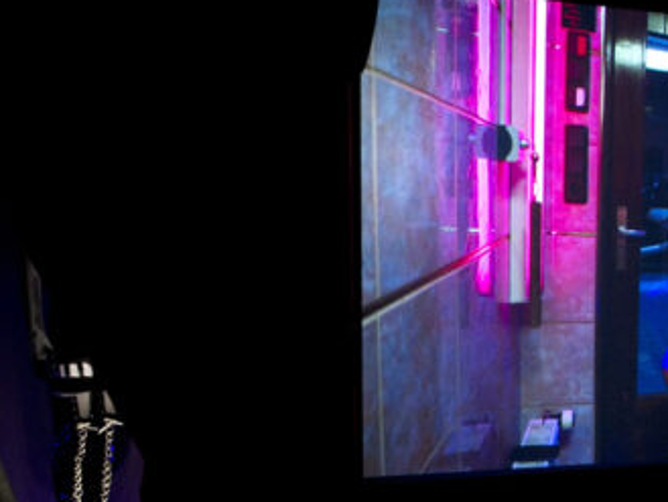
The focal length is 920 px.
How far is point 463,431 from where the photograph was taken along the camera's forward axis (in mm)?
2655

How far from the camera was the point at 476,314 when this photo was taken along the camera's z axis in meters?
2.68

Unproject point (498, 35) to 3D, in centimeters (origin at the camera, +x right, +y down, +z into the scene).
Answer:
(47, -62, 274)

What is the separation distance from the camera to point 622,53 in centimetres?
285

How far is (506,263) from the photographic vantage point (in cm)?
269

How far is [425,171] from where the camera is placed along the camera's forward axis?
101 inches

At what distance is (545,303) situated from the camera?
275 cm

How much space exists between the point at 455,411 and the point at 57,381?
1406mm

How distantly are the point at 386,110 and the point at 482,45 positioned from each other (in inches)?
15.6

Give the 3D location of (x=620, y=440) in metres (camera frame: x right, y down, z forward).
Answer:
(0.88, 0.58, 2.84)

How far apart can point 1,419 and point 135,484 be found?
1.98 ft

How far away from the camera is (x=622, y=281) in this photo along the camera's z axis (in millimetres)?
2822

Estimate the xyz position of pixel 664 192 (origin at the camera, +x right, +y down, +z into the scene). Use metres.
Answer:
(0.99, -0.17, 2.83)

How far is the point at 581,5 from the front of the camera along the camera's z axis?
283cm

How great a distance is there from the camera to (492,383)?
270 cm
